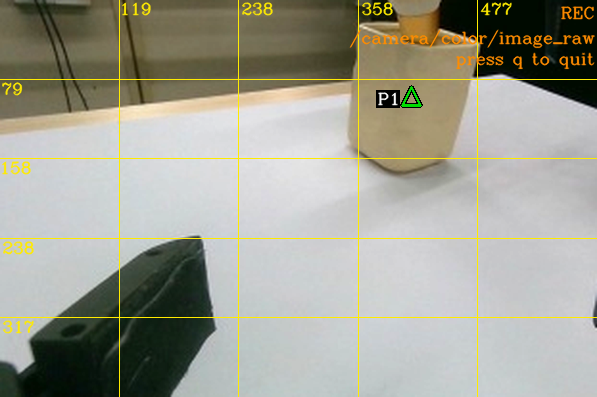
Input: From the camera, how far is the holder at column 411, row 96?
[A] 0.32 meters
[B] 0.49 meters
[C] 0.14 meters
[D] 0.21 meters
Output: A
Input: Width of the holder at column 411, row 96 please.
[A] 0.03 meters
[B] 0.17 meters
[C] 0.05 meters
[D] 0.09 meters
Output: D
